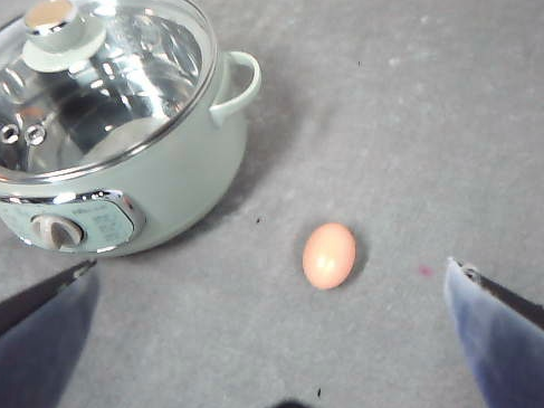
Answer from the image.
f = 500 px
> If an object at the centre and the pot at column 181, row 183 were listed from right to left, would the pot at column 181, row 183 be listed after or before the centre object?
After.
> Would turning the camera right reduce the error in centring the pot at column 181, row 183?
No.
